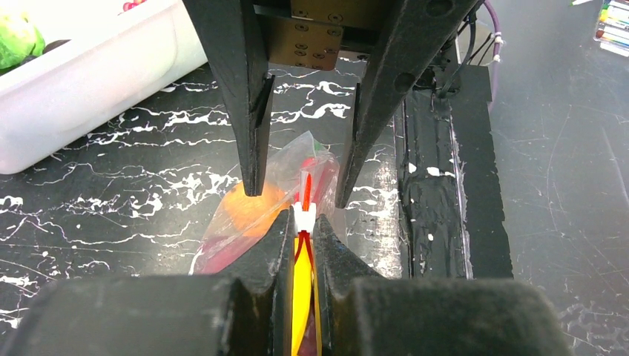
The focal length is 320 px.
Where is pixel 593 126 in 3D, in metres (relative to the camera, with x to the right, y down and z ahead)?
(0.403, -0.077, 0.448)

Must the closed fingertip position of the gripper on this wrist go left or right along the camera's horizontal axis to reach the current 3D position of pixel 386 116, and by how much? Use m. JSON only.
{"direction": "right", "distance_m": 0.036}

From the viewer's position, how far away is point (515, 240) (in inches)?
15.51

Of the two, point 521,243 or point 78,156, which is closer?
point 521,243

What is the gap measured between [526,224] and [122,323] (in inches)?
18.66

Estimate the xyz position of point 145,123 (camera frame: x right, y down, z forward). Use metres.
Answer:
(-0.236, -0.084, 0.462)

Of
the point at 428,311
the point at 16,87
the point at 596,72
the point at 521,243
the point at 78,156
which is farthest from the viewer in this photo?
the point at 596,72

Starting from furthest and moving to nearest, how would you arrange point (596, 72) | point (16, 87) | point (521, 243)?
point (596, 72) → point (521, 243) → point (16, 87)

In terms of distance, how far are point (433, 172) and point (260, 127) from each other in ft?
1.103

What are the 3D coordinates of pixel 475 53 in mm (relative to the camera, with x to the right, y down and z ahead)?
(256, -196, 489)

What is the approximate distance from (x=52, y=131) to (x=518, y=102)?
2.095 feet

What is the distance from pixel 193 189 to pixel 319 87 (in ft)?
0.761

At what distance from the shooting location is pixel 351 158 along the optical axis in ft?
0.512

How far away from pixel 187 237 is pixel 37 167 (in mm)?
245

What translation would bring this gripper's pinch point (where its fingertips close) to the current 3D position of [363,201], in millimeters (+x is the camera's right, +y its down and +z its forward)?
(72, 7, 267)

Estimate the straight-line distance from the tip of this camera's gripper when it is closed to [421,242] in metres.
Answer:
0.293

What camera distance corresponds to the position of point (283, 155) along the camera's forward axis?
0.437 metres

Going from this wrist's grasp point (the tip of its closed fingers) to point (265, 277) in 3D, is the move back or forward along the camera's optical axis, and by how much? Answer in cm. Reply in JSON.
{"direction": "back", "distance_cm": 7.1}

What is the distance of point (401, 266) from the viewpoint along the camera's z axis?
38.9 centimetres

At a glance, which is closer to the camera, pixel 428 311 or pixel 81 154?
pixel 428 311

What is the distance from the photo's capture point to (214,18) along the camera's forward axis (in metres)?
0.111

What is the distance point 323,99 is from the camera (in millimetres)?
470

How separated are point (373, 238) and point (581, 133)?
336 millimetres

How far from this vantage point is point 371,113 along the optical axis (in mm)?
139

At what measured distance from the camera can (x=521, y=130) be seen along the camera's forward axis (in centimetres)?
44.7

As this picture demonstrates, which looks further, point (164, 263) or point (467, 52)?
point (467, 52)

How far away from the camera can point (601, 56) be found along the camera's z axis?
489mm
